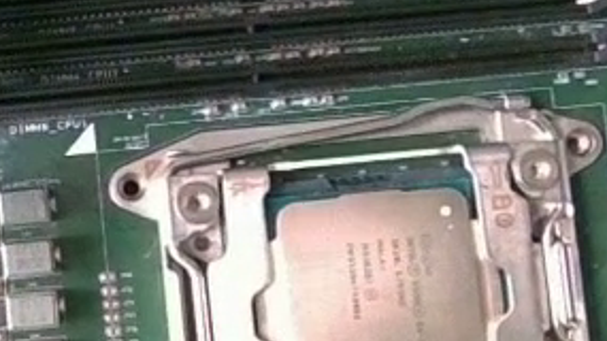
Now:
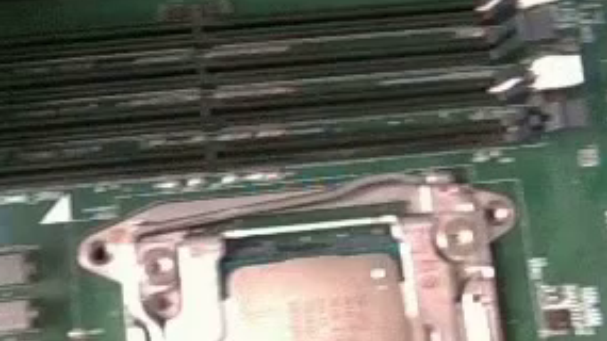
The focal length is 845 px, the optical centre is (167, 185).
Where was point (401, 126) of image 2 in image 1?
[473, 43]
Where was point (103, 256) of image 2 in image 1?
[135, 191]
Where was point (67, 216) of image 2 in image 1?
[93, 146]
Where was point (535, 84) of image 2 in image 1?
out of view
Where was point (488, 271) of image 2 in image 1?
[569, 208]
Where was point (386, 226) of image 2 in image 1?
[454, 158]
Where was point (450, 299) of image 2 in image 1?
[526, 239]
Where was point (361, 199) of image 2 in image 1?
[426, 126]
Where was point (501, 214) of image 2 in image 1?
[585, 143]
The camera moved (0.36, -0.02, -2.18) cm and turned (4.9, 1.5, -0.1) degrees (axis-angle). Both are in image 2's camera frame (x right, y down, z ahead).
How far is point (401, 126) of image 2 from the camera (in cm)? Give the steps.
Same point in image 1: (473, 43)
Lens distortion: small
Corrected for the turn = (473, 43) rotated by (-4.9, -1.5, 0.1) degrees = (445, 118)
Shift in x = 445 − 401 = 44 px
Pixels from centre = 445 − 167 = 278 px
Depth = (focal length × move right − pixels from centre × move ahead) / shift = (845 × 0.36 − 278 × (-2.18)) / 44 = (304.2 − (-606.04)) / 44 = 910.24 / 44 = 20.7 cm
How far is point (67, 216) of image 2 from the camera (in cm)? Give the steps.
Same point in image 1: (93, 146)
Lens distortion: small
Corrected for the turn = (93, 146) rotated by (-4.9, -1.5, 0.1) degrees = (71, 218)
Shift in x = 71 − 67 = 4 px, too small to triangulate
Depth by eye ≈ 19.6 cm
